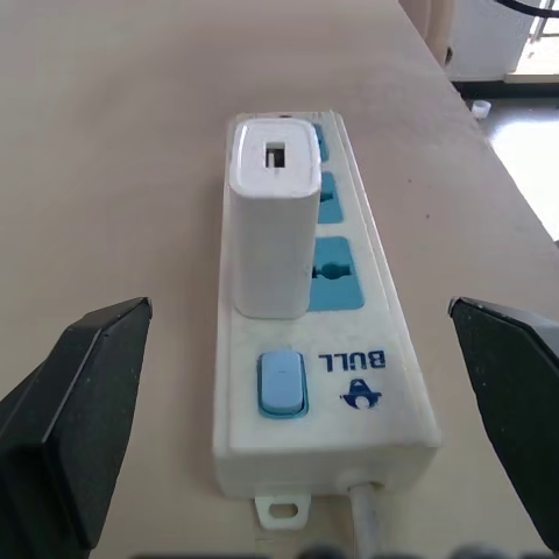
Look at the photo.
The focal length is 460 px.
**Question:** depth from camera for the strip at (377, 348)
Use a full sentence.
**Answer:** The strip at (377, 348) sits 5.0 in from the camera.

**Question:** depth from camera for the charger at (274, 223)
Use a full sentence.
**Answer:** The charger at (274, 223) sits 4.4 in from the camera.

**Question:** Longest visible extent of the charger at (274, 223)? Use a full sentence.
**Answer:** The real-world length of the charger at (274, 223) comes to approximately 2.2 in.

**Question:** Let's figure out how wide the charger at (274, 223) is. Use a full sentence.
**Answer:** Width-wise, the charger at (274, 223) comes in at 0.8 in.

